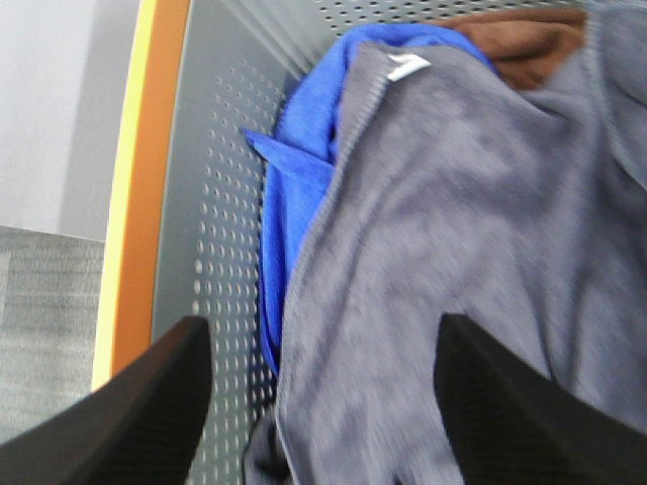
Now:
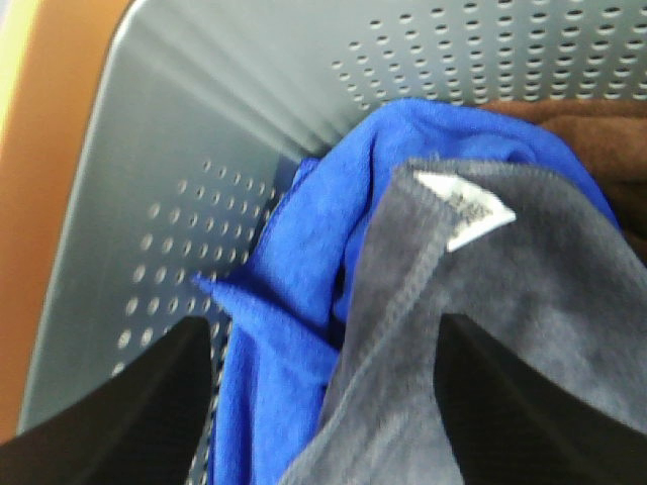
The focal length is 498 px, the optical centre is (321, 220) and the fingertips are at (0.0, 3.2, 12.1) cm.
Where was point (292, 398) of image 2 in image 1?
[309, 202]
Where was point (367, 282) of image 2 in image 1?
[347, 112]
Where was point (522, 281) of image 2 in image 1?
[437, 106]
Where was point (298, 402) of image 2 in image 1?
[312, 204]
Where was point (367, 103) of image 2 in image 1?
[340, 32]
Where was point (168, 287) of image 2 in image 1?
[228, 132]
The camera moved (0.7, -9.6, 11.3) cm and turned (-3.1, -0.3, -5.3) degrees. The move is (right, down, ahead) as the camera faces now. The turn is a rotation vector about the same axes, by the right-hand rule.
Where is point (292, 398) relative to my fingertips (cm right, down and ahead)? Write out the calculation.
In image 1: (309, 202)
Lens distortion: small
Without the rotation = (309, 202) rotated by (3.1, 0.3, 5.3) degrees = (315, 174)
Disparity in y = 174 - 398 = -224 px
Pixels from centre = 174 - 220 = -46 px
Depth = (focal length · move down - pixels from centre · move ahead) / disparity = (498 · (-9.6) - (-46) · 11.3) / (-224) = (-4780.8 - (-519.8)) / (-224) = -4261 / (-224) = 19.0 cm
Right of the camera = (x - centre x) · depth / focal length = (292 - 321) · 19.0 / 498 = -1.1 cm
Down from the camera = (y - centre y) · depth / focal length = (398 - 220) · 19.0 / 498 = 6.8 cm
From the fingertips = (right, down, depth) - fingertips = (-1.1, 6.8, 19.0) - (0.0, 3.2, 12.1) = (-1.1, 3.6, 6.9) cm
If I closed now, would that point be between the fingertips? no
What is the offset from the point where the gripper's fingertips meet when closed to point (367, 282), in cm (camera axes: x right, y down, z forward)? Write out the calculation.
In image 1: (347, 112)
Lens distortion: small
Without the rotation = (347, 112) rotated by (3.1, 0.3, 5.3) degrees = (361, 86)
Disparity in y = 86 - 282 = -196 px
Pixels from centre = 86 - 220 = -134 px
Depth = (focal length · move down - pixels from centre · move ahead) / disparity = (498 · (-9.6) - (-134) · 11.3) / (-196) = (-4780.8 - (-1514.2)) / (-196) = -3266.6 / (-196) = 16.7 cm
Right of the camera = (x - centre x) · depth / focal length = (367 - 321) · 16.7 / 498 = 1.5 cm
Down from the camera = (y - centre y) · depth / focal length = (282 - 220) · 16.7 / 498 = 2.1 cm
From the fingertips = (right, down, depth) - fingertips = (1.5, 2.1, 16.7) - (0.0, 3.2, 12.1) = (1.5, -1.1, 4.6) cm
If I closed now, would that point be between the fingertips? no
